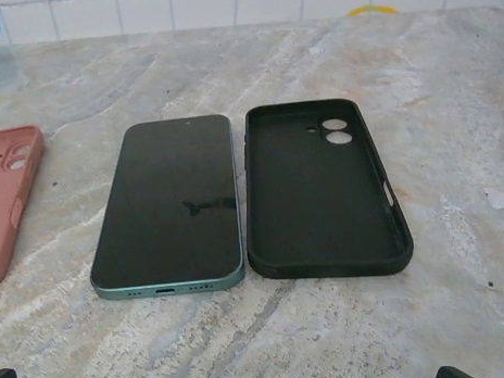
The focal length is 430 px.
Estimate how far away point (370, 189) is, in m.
0.23
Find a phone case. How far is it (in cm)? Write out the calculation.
Position in the image: (325, 216)
Edge pixels: (248, 190), (390, 186)
Size in the image = √((390 − 248)² + (190 − 186)²) = 142 px
True size ≈ 7.5 cm
Distance from the camera = focal length × true size / size in the image = 430 × 7.5 / 142 = 22.7 cm
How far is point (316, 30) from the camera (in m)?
0.42
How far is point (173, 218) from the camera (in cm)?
21.4
